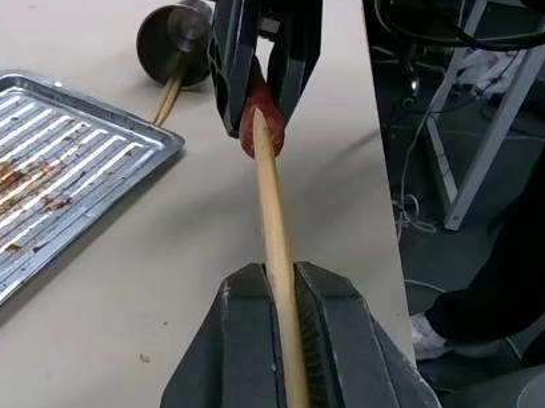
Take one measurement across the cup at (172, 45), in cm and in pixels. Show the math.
Physical span ≈ 5.0 cm
Edges: (172, 77), (174, 4)
Apparent span = √((174 − 172)² + (77 − 4)²) = 73 px
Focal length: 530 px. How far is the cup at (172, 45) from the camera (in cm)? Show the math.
Depth = focal length × physical span / apparent span = 530 × 5.0 / 73 = 36.3 cm
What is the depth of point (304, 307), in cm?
8.2
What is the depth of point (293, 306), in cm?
8.6
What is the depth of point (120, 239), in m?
0.245
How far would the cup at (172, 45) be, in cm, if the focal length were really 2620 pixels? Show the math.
Depth = focal length × physical span / apparent span = 2620 × 5.0 / 73 = 179.5 cm
